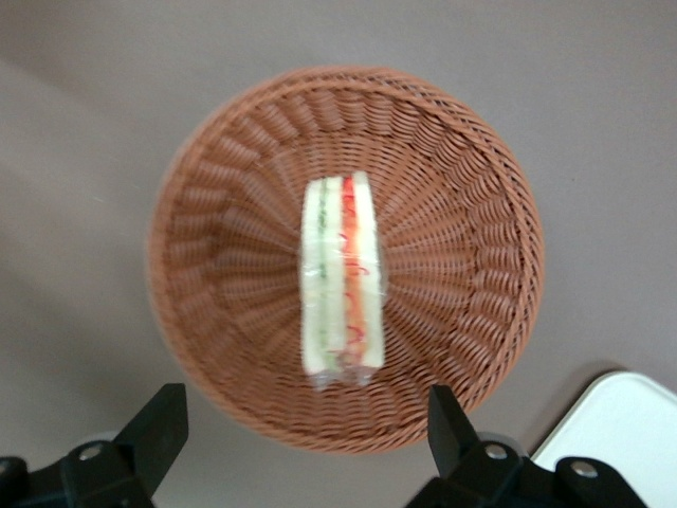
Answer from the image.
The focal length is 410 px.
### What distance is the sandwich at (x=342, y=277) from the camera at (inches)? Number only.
9.7

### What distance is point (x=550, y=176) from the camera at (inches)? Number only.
13.2

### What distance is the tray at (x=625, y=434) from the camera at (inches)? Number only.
14.6

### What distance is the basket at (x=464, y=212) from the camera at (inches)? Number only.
13.1

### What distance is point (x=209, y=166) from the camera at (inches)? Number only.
12.0

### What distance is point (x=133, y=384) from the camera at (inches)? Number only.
15.2

